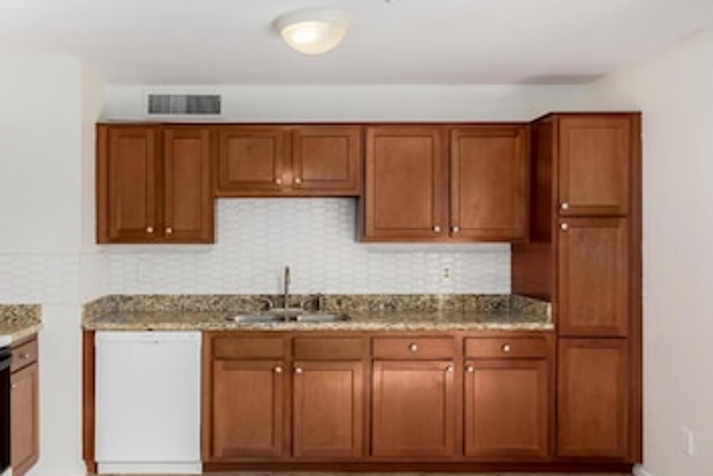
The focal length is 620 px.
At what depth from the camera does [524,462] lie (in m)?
3.85

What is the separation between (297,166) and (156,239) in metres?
1.02

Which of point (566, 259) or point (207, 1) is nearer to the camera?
point (207, 1)

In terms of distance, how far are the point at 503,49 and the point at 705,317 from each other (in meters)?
1.73

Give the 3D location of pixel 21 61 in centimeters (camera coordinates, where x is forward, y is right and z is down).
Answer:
(342, -197, -104)

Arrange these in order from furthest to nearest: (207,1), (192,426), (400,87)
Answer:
(400,87) → (192,426) → (207,1)

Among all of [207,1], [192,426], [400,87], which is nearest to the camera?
[207,1]

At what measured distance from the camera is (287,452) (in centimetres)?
363

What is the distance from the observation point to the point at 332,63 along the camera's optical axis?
3755 mm

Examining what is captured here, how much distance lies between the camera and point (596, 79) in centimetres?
439

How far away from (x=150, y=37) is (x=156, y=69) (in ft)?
2.02

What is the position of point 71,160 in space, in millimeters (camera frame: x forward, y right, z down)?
(3463, -1681, -459)

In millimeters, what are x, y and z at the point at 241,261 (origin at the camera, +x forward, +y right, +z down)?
(4206, -809, 162)

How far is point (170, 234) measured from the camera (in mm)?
3834

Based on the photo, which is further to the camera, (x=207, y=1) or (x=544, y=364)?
(x=544, y=364)

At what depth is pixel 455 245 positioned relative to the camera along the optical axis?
14.4ft

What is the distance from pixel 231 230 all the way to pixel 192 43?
4.48 ft

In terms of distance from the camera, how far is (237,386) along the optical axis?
11.8 ft

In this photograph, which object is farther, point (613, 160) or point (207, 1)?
point (613, 160)

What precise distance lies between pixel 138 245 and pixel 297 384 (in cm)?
142

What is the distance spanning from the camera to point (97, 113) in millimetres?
3858

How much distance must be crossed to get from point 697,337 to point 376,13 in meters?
2.29

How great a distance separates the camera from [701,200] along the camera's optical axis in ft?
11.1
